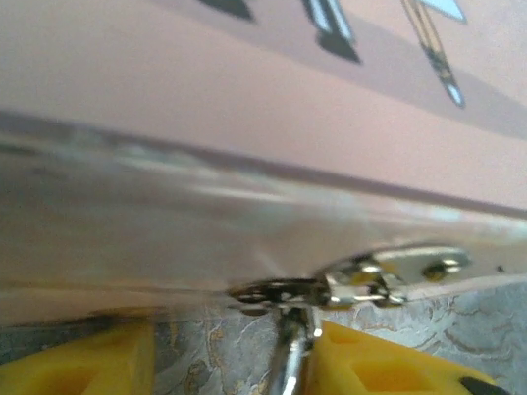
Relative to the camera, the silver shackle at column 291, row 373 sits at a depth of 8 cm.
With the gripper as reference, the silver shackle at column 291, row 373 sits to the right.
